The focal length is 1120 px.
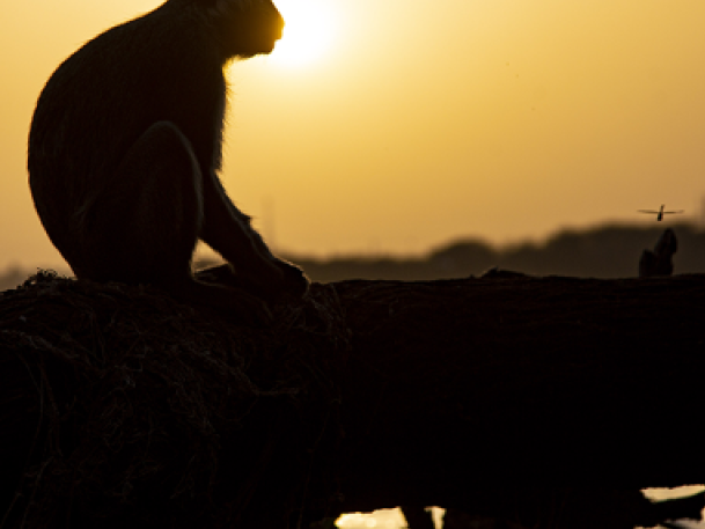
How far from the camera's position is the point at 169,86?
19.6ft

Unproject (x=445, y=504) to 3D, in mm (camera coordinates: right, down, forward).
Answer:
(428, 1108, 5297)

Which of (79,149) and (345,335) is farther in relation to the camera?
(79,149)

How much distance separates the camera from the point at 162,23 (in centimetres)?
621

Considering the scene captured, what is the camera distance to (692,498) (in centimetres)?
700

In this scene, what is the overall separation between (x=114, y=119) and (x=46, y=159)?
0.49 meters

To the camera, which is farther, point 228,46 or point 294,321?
point 228,46

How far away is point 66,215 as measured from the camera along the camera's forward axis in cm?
607

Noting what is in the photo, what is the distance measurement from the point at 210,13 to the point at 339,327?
2446 mm

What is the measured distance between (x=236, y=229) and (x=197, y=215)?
10.3 inches

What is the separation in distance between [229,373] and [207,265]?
1656mm

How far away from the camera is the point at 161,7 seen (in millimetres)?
6451

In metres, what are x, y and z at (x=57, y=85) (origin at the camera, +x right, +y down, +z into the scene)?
(-1.60, -0.97, 6.01)

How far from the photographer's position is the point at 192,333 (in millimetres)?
4911

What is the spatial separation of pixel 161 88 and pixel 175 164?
619 millimetres

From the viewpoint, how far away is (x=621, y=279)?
547cm

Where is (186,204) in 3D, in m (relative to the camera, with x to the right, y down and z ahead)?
(-0.83, -0.30, 5.57)

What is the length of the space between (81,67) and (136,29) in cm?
38

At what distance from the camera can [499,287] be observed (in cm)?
533

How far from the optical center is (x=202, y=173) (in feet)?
19.0
